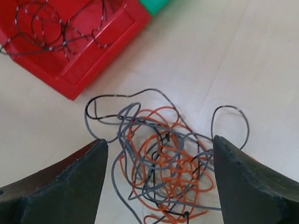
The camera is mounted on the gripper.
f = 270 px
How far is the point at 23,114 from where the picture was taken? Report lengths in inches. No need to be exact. about 13 inches
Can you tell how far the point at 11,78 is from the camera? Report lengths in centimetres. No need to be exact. about 35 centimetres
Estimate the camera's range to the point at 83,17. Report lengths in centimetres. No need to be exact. about 33 centimetres
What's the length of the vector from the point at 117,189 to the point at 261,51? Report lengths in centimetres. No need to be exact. about 20 centimetres
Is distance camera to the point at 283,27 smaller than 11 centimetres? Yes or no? no
